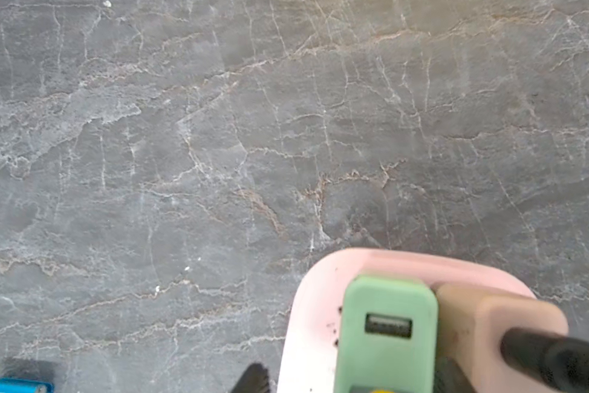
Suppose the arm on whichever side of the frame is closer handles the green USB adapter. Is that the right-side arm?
Yes

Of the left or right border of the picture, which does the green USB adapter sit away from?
Left

